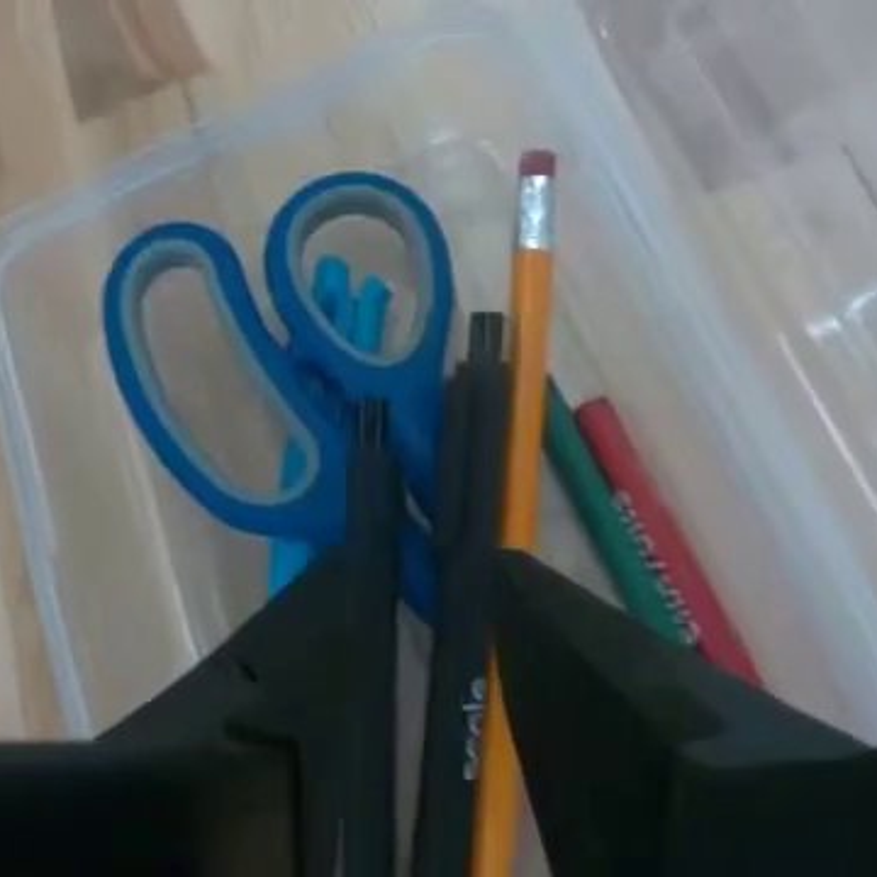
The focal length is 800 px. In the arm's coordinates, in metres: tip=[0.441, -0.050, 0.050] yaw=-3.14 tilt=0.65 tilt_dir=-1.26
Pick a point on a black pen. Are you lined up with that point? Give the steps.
Black pen: pixel (471, 488)
Spot straight below the gripper: (453, 599)
Offset right in the image: about 0.004 m
Offset up in the image: about 0.020 m
Image right, in the arm's axes = (cos(yaw), sin(yaw)) = (cos(-3.14), sin(-3.14)) = (-1.000, -0.002)
Image up, in the arm's axes = (-sin(yaw), cos(yaw)) = (0.002, -1.000)
Move = offset right * image right + offset up * image up = 0.004 * (-1.000, -0.002) + 0.020 * (0.002, -1.000) = (-0.004, -0.020) m
New position = tip + move = (0.441, -0.050) + (-0.004, -0.020) = (0.437, -0.070) m
Length of the move = sqrt((-0.004)^2 + (-0.020)^2) = 0.02040 m
Lined up (within 0.02 m)? 0.02040 >= 0.02, so no
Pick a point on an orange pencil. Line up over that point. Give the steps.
Orange pencil: pixel (524, 388)
Spot straight below the gripper: (453, 599)
Offset right in the image: about 0.014 m
Offset up in the image: about 0.039 m
Image right, in the arm's axes = (cos(yaw), sin(yaw)) = (cos(-3.14), sin(-3.14)) = (-1.000, -0.002)
Image up, in the arm's axes = (-sin(yaw), cos(yaw)) = (0.002, -1.000)
Move = offset right * image right + offset up * image up = 0.014 * (-1.000, -0.002) + 0.039 * (0.002, -1.000) = (-0.014, -0.039) m
New position = tip + move = (0.441, -0.050) + (-0.014, -0.039) = (0.427, -0.089) m
Length of the move = sqrt((-0.014)^2 + (-0.039)^2) = 0.041 m
Lined up to begin with (within 0.02 m)? 0.041 >= 0.02, so no
